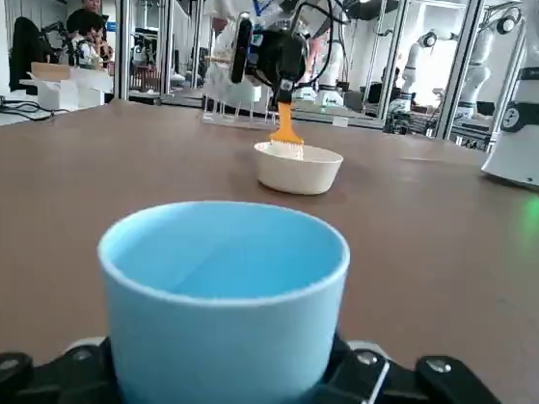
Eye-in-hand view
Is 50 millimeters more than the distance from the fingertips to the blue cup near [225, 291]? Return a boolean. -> true
